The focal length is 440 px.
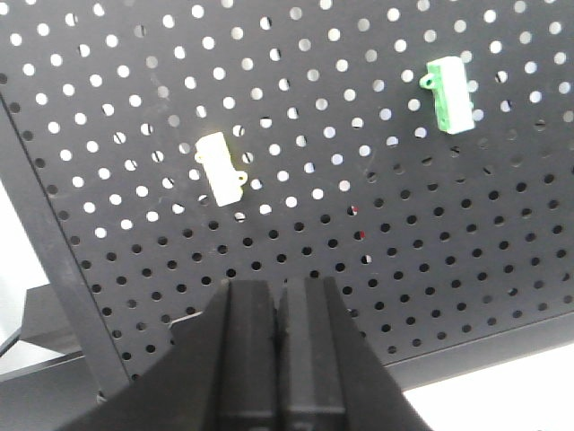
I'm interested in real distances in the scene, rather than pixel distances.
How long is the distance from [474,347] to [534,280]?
0.054 metres

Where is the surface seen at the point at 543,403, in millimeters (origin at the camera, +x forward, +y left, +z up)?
(259, -156, -121)

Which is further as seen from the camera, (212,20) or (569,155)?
(569,155)

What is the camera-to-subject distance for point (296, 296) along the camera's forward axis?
0.101 metres

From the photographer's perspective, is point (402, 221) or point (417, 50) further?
point (402, 221)

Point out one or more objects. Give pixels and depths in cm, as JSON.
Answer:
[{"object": "cream plastic switch", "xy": [221, 169], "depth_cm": 22.9}]

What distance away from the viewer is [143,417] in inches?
2.44

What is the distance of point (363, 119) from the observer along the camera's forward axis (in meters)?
0.241

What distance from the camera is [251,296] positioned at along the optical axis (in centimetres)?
10.2

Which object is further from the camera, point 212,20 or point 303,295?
point 212,20

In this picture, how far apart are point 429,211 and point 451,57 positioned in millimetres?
84

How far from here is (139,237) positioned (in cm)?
25.6

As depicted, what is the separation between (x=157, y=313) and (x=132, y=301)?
18 millimetres

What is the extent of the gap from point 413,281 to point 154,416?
8.92 inches

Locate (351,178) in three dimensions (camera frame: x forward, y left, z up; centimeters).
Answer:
(24.9, -4.2, 1.0)

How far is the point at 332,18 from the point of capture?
0.229m

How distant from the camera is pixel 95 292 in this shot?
0.265m

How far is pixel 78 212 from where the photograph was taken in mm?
251
